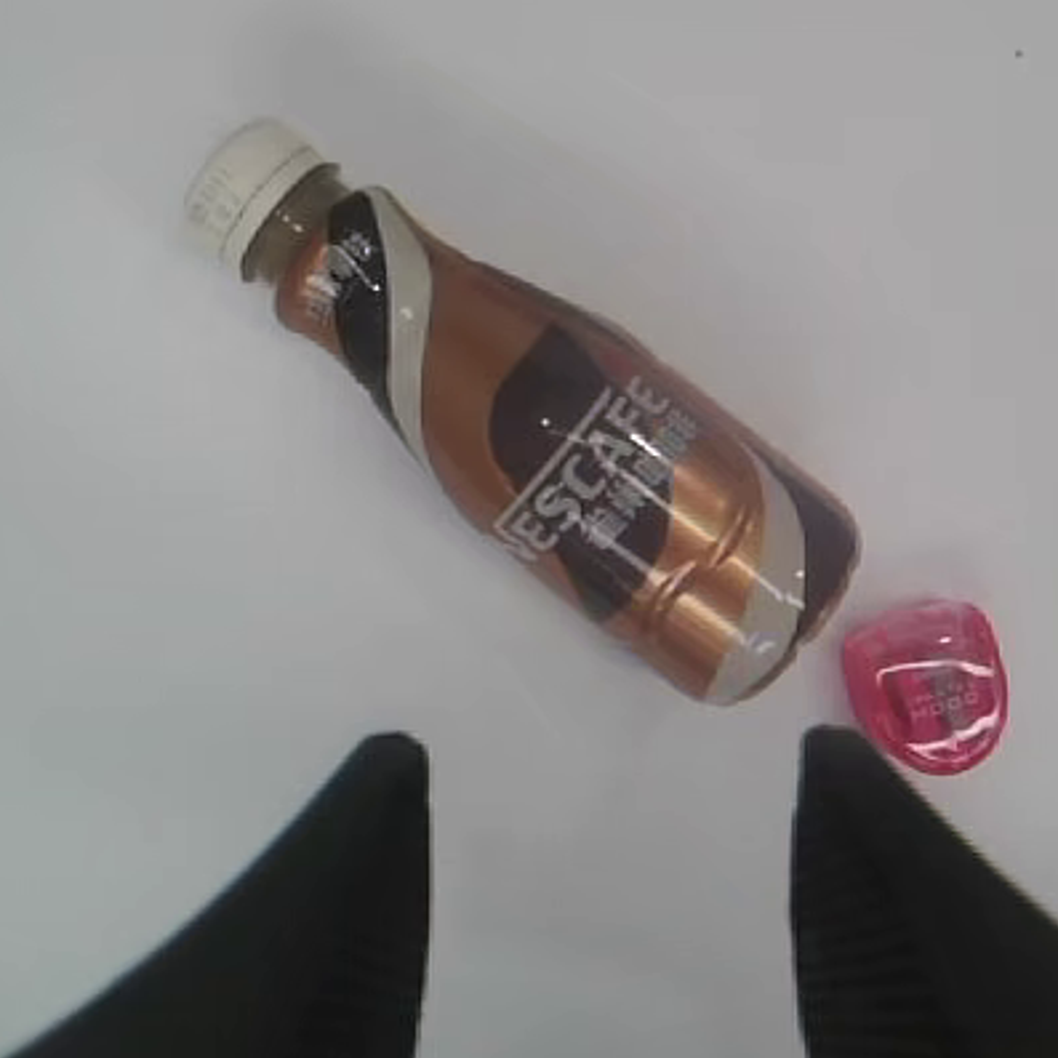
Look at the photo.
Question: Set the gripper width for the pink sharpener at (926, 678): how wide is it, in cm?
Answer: 3.9 cm

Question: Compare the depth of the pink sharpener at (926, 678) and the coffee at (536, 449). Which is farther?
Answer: The pink sharpener

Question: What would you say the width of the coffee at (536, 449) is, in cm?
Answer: 4.9 cm

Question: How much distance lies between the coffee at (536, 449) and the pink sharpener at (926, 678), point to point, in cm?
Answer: 12.1 cm

